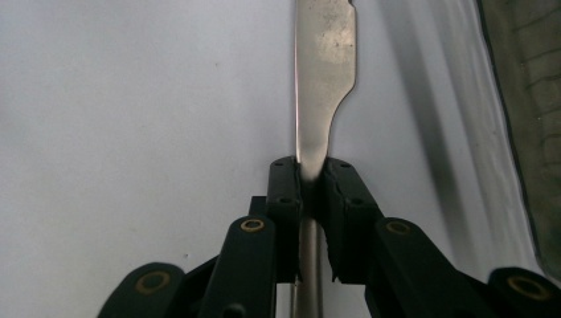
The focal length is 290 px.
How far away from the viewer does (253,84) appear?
0.098 m

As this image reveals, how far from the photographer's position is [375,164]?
105 mm

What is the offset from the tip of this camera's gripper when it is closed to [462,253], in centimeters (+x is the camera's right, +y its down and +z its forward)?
(6.3, 3.1, 0.0)

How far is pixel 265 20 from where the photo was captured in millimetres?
95

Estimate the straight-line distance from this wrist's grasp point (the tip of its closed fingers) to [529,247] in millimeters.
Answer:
95

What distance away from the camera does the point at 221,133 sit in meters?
0.100

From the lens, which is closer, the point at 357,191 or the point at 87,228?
the point at 357,191

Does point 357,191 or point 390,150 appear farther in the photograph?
point 390,150

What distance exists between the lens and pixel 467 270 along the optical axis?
0.114 m

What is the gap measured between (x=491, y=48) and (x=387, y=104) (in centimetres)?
3.9

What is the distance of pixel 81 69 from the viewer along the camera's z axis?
3.72 inches

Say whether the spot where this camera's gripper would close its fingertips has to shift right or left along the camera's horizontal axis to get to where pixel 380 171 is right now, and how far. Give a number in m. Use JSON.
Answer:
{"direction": "right", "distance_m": 0.028}

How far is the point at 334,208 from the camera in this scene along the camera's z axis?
0.077 metres

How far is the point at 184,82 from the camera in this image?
9.7 cm

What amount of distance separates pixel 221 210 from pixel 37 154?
6.6cm

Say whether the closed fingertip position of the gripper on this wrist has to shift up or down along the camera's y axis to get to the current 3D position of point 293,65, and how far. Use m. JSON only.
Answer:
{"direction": "up", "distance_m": 0.038}

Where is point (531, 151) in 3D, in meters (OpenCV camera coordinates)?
(0.084, -0.002, 0.096)

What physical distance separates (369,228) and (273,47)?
0.213ft

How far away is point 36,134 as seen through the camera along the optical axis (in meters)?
0.097

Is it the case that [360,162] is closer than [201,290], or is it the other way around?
[201,290]

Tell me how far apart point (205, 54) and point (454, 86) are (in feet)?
0.286

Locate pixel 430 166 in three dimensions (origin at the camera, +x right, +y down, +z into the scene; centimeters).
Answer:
(5.6, 0.3, 10.6)

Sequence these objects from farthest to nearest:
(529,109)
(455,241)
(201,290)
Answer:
(455,241) > (529,109) > (201,290)

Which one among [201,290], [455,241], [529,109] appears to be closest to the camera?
[201,290]

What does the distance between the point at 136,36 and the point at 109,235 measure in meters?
0.071

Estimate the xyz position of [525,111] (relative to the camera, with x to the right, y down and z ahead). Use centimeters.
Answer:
(7.9, -1.5, 9.2)

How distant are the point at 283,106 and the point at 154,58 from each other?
46 mm
